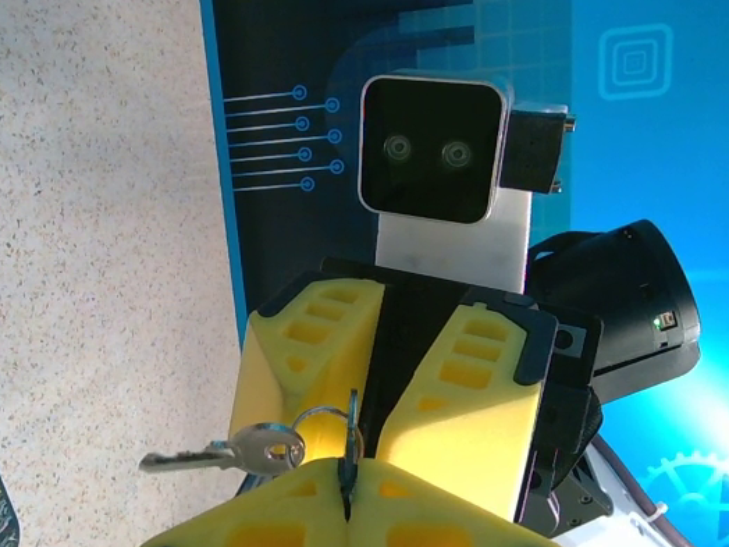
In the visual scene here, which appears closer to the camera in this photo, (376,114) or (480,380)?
(480,380)

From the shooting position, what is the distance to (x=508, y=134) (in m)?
0.162

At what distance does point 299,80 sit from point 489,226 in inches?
21.95

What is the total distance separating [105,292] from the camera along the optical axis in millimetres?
385

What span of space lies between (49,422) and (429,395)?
0.300 m

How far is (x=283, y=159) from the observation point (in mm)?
692

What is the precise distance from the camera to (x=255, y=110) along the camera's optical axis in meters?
0.685

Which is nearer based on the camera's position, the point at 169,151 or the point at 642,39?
the point at 169,151

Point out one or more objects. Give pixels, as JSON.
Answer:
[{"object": "key", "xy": [348, 439]}, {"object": "ring", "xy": [313, 418]}]

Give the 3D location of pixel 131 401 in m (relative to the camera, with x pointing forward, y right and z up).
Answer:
(0.412, -0.182, -0.100)

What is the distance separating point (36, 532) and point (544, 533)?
0.922 ft

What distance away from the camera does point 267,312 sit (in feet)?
0.447

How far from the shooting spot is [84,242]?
364 millimetres

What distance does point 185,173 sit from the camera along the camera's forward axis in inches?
21.24

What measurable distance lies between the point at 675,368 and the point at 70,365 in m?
0.343

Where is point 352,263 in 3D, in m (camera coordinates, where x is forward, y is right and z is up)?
(0.182, -0.004, 0.003)

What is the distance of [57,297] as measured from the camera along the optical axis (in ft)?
1.090
